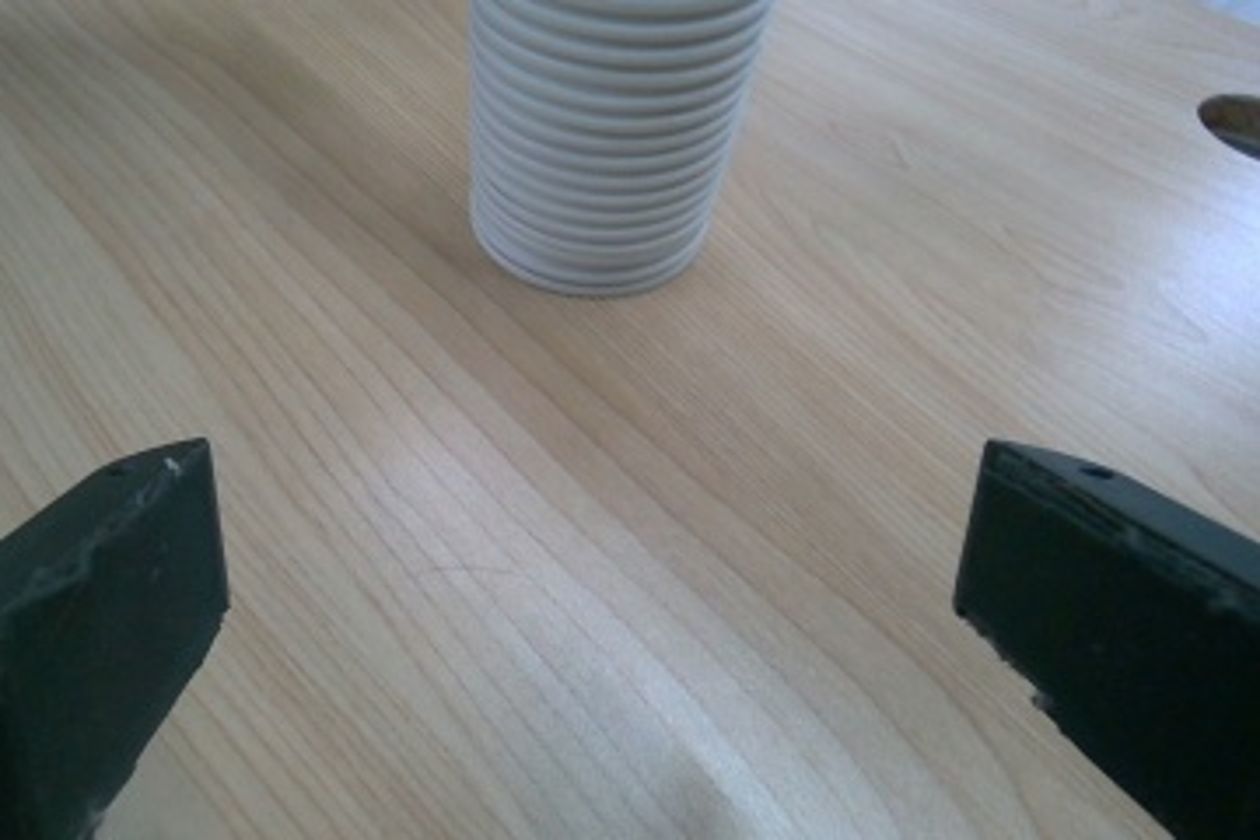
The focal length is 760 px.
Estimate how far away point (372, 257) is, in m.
0.223
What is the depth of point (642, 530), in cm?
17.4
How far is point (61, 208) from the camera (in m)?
0.231
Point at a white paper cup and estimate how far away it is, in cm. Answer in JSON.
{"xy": [607, 78], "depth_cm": 16.4}
